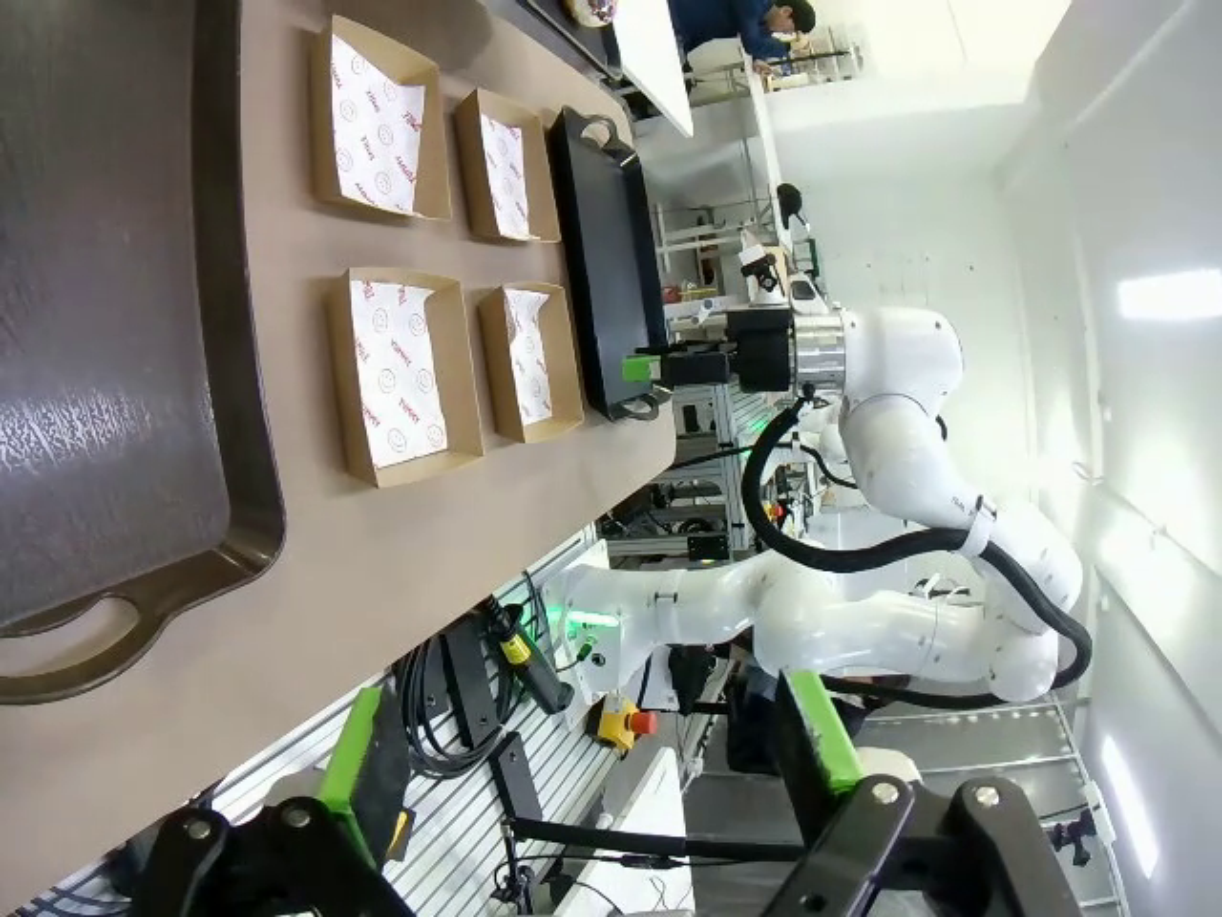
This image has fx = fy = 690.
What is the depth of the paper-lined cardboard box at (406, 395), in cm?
50.4
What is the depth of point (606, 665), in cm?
101.9
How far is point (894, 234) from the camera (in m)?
4.175
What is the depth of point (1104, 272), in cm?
259.5
